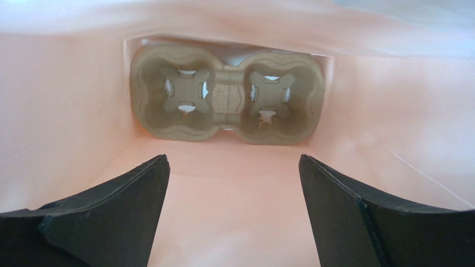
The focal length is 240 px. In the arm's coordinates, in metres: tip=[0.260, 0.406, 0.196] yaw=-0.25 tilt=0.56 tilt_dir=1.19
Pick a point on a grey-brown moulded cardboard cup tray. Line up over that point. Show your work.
Grey-brown moulded cardboard cup tray: at (226, 100)
Spot straight below the gripper: (225, 110)
Offset right in the picture ~ 0.000 m
Offset up in the picture ~ 0.012 m
Picture right, in the arm's axes = (cos(yaw), sin(yaw)) = (cos(-0.25), sin(-0.25)) = (0.969, -0.247)
Picture up, in the arm's axes = (-sin(yaw), cos(yaw)) = (0.247, 0.969)
Move = offset right * picture right + offset up * picture up = 0.000 * (0.969, -0.247) + 0.012 * (0.247, 0.969) = (0.003, 0.012) m
Goal = tip + move = (0.260, 0.406) + (0.003, 0.012) = (0.263, 0.418) m
Length of the move = sqrt(0.003**2 + 0.012**2) = 0.012 m
Lined up before the move (within 0.02 m)? 0.012 < 0.02, so yes
